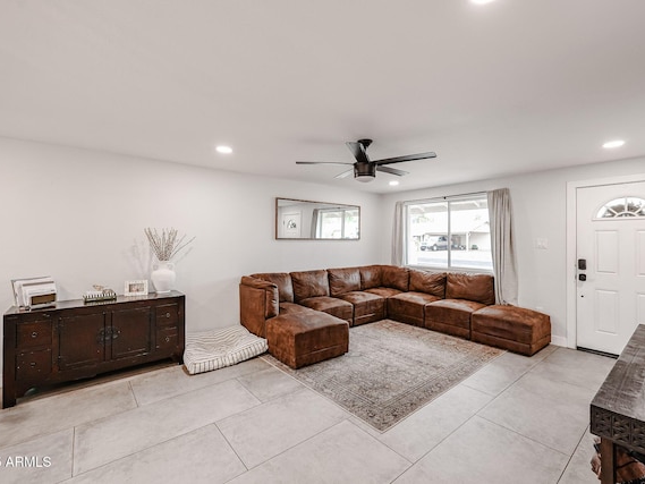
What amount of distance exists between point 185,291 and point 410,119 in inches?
136

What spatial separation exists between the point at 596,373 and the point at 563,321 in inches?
38.4

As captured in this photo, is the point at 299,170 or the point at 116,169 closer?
the point at 116,169

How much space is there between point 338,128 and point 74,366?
3.30m

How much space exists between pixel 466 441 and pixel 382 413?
63 centimetres

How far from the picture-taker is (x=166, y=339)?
3378 mm

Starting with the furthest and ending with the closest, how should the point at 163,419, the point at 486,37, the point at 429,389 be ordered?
the point at 429,389
the point at 163,419
the point at 486,37

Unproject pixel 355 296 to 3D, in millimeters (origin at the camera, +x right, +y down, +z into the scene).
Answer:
(580, 944, 5226)

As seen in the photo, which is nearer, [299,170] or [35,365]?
[35,365]

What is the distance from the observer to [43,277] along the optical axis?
3202 millimetres

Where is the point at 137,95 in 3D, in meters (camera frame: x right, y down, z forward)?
(-1.28, -1.02, 2.15)

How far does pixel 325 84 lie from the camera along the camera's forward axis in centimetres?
195

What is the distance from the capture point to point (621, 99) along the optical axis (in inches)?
80.2

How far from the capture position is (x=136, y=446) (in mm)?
2090

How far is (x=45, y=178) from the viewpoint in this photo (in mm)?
3229

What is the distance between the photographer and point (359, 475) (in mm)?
1799

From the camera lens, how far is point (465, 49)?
155cm

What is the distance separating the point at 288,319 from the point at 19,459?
2320mm

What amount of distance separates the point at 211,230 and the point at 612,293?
5.26 m

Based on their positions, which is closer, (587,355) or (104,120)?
(104,120)

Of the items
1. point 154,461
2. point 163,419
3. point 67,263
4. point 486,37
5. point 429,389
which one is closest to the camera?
point 486,37

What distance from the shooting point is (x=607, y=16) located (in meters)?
1.29

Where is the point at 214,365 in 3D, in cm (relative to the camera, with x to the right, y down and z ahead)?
(-115, 133, 329)
